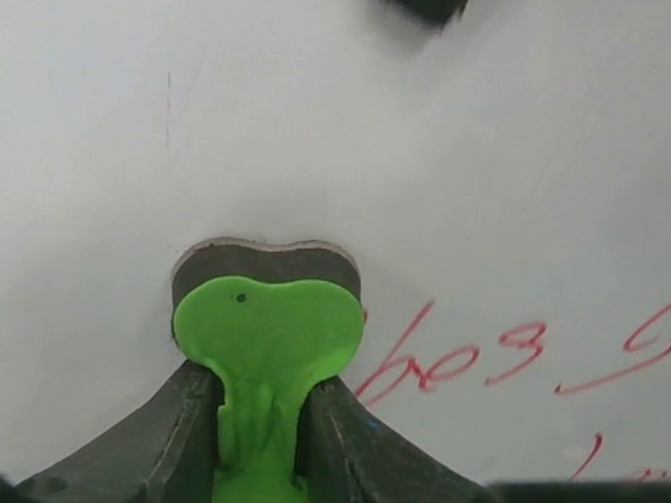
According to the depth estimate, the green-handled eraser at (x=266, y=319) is 12 cm from the camera.
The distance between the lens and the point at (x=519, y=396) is 17 cm.
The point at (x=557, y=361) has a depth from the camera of 17 cm.
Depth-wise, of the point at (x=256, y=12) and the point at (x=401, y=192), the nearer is the point at (x=256, y=12).
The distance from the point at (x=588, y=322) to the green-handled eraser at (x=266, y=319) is 9 cm.
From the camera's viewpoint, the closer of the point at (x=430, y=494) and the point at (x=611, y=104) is the point at (x=430, y=494).
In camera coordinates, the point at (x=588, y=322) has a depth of 16 cm.
